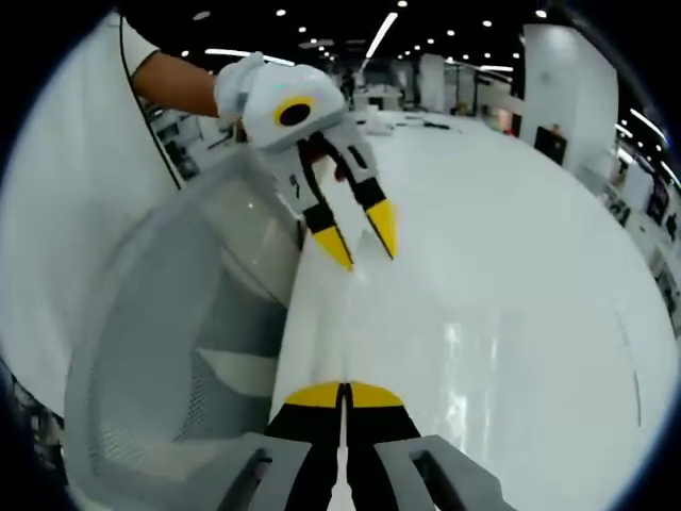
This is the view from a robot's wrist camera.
What's the range from the camera to the surface at (447, 196)? (Unit: cm) No need to be exact. 40 centimeters
How far is the surface at (377, 313) from where the picture was taken? (Unit: cm) No need to be exact. 24 centimeters
Measured from the camera, is the surface at (374, 260) farther than the surface at (395, 311)? yep
Is the surface at (402, 117) more remote from the camera than the surface at (296, 152)? yep
Quick one: depth of the surface at (358, 291)? (Unit: cm) No need to be exact. 26 centimeters
